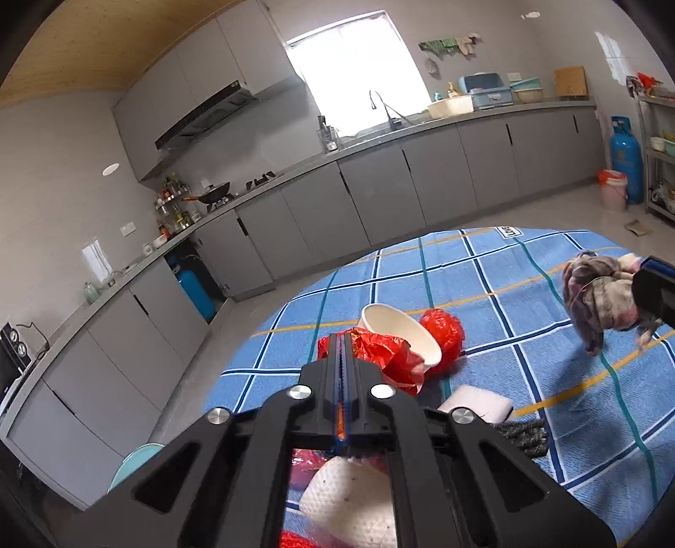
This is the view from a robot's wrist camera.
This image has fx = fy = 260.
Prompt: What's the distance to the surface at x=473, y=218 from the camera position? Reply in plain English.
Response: Roughly 170 centimeters from the viewpoint.

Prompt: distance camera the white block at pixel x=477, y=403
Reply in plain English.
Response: 15 centimeters or so.

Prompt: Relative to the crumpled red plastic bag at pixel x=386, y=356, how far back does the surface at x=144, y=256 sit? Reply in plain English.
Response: The surface at x=144, y=256 sits 148 centimeters further back.

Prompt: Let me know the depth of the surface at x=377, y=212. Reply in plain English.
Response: The depth is 173 centimeters.

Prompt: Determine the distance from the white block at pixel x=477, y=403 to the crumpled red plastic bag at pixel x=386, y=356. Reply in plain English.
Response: Estimated: 10 centimeters.

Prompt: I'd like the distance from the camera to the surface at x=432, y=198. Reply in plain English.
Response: Depth: 165 centimeters.

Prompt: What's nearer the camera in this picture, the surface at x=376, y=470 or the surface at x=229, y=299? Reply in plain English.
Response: Pretty sure it's the surface at x=376, y=470.

